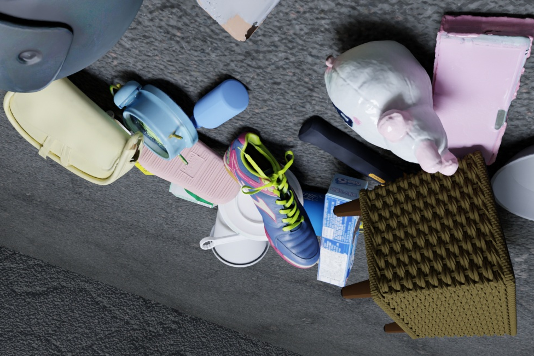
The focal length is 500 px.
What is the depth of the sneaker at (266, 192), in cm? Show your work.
Edge pixels: (241, 133), (316, 263)
Physical span across the line of sight ≈ 24.1 cm
Span in the image = sqrt((316 - 241)^2 + (263 - 133)^2) = 150 px
Depth = focal length * physical span / span in the image = 500 * 24.1 / 150 = 80.3 cm
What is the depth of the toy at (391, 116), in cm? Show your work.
Edge pixels: (383, 40), (428, 173)
Physical span across the line of sight ≈ 15.3 cm
Span in the image = sqrt((428 - 383)^2 + (173 - 40)^2) = 140 px
Depth = focal length * physical span / span in the image = 500 * 15.3 / 140 = 54.6 cm
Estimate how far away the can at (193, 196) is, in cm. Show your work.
Edge pixels: (169, 186), (213, 207)
Physical span across the line of sight ≈ 10.0 cm
Span in the image = sqrt((213 - 169)^2 + (207 - 186)^2) = 49 px
Depth = focal length * physical span / span in the image = 500 * 10.0 / 49 = 102.0 cm
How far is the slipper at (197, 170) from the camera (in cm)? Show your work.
Edge pixels: (143, 147), (237, 193)
Physical span across the line of sight ≈ 18.4 cm
Span in the image = sqrt((237 - 143)^2 + (193 - 147)^2) = 105 px
Depth = focal length * physical span / span in the image = 500 * 18.4 / 105 = 87.6 cm
